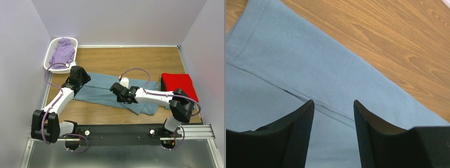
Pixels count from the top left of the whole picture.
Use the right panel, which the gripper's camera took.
[INFO] axial distance tip to the shirt located at (296,63): 10.5 centimeters
[INFO] the shirt located at (296,63) side relative to gripper (left/right): left
